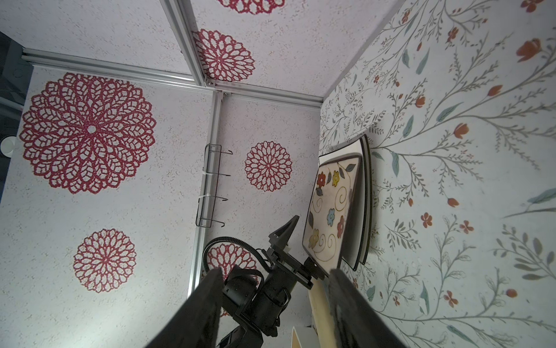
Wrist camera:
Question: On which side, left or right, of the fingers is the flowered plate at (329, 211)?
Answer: right

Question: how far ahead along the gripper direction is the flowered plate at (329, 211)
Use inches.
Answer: 10.8 inches

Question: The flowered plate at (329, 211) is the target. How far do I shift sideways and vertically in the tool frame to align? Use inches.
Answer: right by 4.7 inches, down by 6.9 inches

